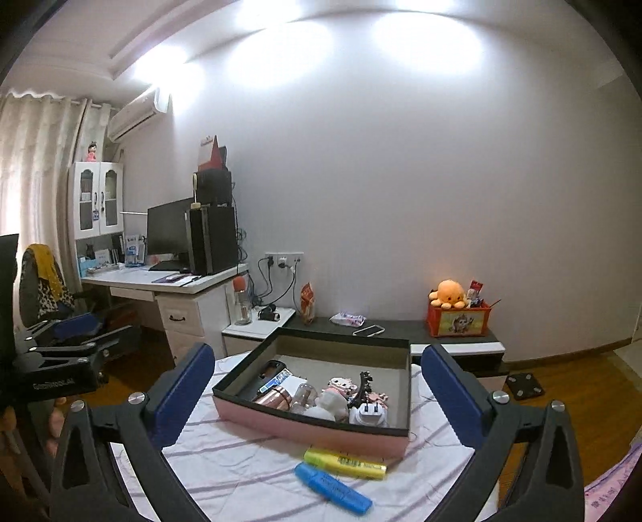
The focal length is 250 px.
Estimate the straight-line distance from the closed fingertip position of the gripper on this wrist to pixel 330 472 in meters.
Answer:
0.226

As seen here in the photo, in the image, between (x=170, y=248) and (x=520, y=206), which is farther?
(x=170, y=248)

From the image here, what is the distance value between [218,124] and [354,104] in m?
0.929

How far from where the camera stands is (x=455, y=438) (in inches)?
9.69

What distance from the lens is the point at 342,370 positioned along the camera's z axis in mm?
452

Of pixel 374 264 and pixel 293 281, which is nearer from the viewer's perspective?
pixel 374 264

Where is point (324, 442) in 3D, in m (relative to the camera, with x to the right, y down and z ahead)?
(0.010, 0.215, 0.267)

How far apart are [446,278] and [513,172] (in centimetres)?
78.9

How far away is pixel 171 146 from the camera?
151.3cm

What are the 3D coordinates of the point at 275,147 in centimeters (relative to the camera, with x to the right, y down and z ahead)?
(-24.7, -76.9, 133.3)

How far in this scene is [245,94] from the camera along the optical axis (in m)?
1.290

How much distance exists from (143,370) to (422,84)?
272.7cm

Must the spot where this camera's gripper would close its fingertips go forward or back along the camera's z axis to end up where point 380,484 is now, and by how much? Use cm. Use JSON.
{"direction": "forward", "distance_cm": 7.4}

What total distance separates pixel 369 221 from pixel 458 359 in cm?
85.0

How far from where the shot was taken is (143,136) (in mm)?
1574

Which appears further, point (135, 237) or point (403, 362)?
point (135, 237)

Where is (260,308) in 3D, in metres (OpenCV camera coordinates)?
(-0.348, 0.209, 1.506)

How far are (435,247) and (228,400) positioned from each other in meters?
1.268

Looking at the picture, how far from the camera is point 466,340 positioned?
1061 millimetres

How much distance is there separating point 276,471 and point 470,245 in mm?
1389

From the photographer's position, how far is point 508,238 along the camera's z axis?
1.114 m

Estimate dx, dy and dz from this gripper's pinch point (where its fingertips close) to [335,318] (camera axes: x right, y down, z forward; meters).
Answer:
(0.109, 0.210, 1.268)

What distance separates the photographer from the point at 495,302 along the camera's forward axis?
3.750 feet

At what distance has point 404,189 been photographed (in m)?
1.220

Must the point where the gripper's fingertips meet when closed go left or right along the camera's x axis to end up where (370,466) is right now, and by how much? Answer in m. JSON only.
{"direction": "right", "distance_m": 0.063}

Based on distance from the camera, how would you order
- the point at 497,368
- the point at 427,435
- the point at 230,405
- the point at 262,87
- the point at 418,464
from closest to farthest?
the point at 418,464 → the point at 427,435 → the point at 230,405 → the point at 497,368 → the point at 262,87

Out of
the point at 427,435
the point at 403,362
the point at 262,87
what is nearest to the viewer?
the point at 427,435
